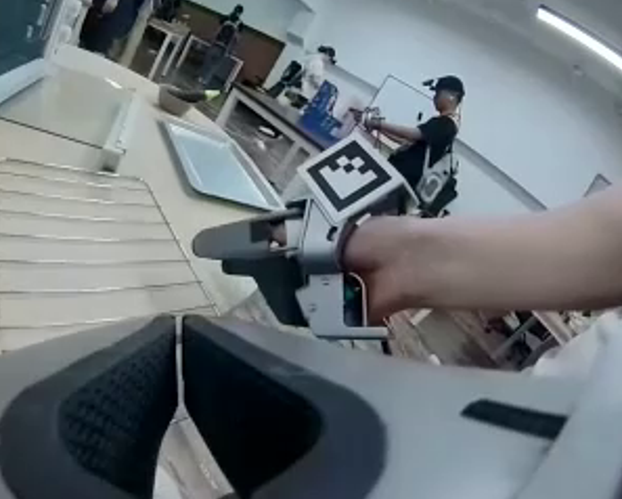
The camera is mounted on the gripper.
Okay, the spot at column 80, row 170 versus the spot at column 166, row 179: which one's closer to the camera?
the spot at column 80, row 170
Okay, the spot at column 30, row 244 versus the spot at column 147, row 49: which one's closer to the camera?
the spot at column 30, row 244
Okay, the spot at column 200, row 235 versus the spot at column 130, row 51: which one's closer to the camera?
the spot at column 200, row 235
